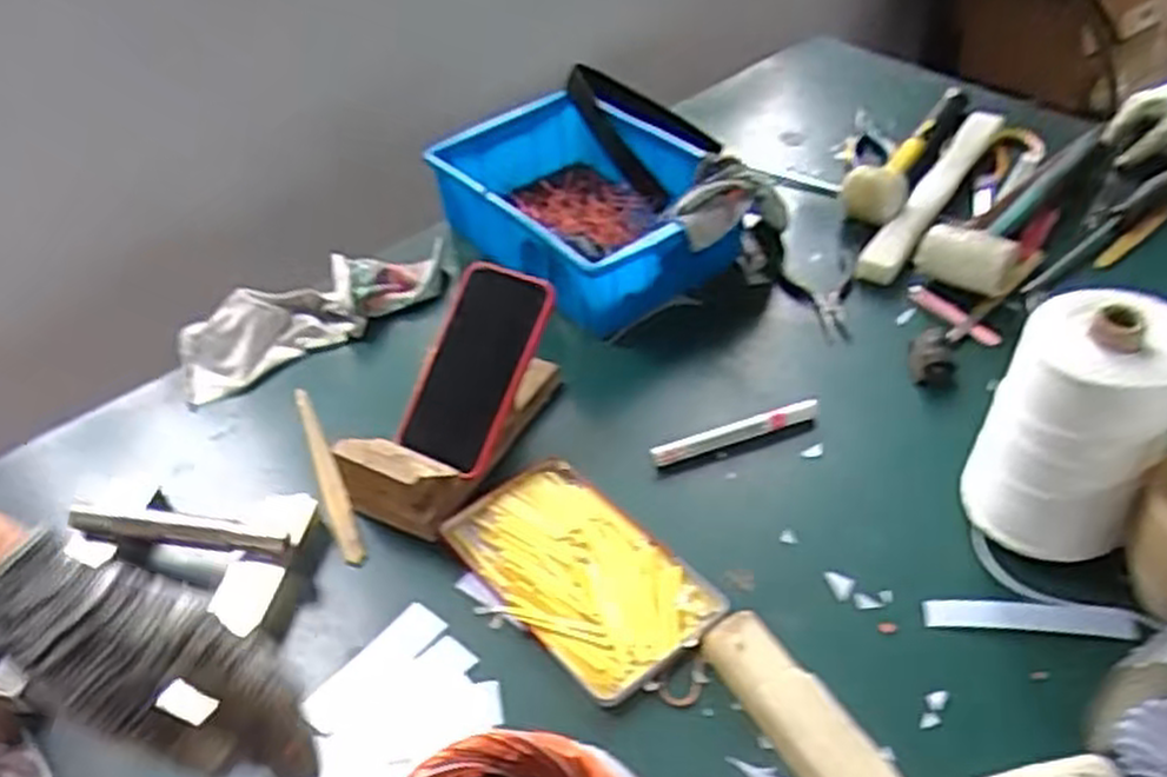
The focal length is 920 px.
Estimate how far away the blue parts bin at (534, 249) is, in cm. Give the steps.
Opposite edges: (471, 251), (705, 149)
Physical size ≈ 25.9 cm
Apparent size = √((705 − 471)² + (251 − 149)²) = 255 px
Distance from the camera = focal length × physical size / apparent size = 920 × 25.9 / 255 = 93.4 cm
